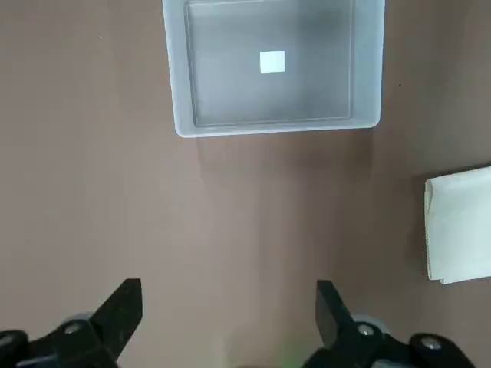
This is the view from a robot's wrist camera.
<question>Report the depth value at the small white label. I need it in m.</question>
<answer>approx. 0.539 meters</answer>
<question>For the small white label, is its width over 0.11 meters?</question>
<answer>no</answer>
